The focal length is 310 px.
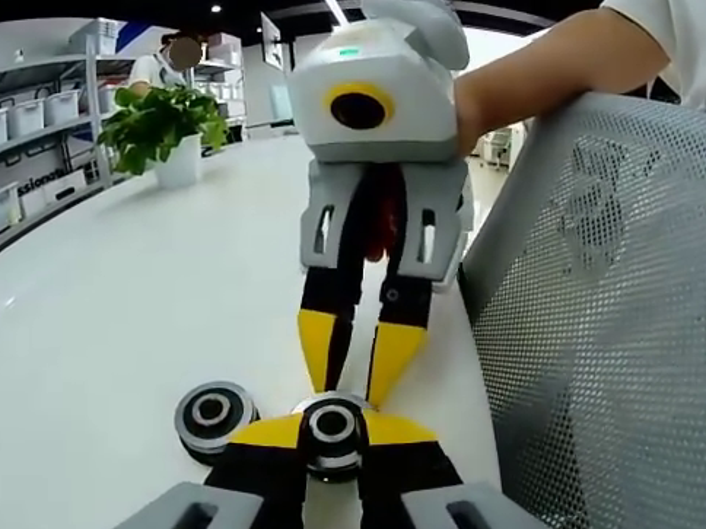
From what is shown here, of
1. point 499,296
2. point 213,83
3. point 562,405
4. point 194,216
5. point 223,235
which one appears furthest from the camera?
point 213,83

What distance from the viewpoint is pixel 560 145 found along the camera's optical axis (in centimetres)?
18.3

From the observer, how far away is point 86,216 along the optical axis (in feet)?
1.931

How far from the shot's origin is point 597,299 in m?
0.129

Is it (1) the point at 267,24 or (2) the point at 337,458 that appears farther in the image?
(1) the point at 267,24

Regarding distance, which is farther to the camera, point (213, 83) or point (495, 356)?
point (213, 83)

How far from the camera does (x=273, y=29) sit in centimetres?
166.9

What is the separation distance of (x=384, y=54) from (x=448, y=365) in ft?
0.539

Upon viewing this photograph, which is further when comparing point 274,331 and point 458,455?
point 274,331

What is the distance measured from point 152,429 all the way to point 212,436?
0.053 metres

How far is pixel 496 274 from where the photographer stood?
226mm

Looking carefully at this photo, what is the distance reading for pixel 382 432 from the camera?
0.091 meters

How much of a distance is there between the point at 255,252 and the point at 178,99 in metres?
0.594

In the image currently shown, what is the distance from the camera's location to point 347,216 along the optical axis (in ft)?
0.519

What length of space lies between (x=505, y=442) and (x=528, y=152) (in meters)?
0.218

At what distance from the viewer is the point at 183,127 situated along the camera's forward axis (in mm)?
618

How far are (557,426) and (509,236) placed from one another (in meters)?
0.152

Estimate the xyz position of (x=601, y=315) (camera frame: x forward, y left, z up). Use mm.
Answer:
(122, -132, -26)

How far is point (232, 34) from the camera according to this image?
13.252 feet

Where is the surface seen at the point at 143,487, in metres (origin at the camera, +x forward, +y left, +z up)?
(0.094, 0.102, -0.109)

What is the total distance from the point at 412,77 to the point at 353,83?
0.022 m

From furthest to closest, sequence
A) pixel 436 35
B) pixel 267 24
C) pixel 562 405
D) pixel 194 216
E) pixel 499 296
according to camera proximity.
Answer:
pixel 267 24
pixel 194 216
pixel 499 296
pixel 562 405
pixel 436 35

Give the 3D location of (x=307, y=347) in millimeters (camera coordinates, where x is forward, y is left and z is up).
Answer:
(148, 23, -41)
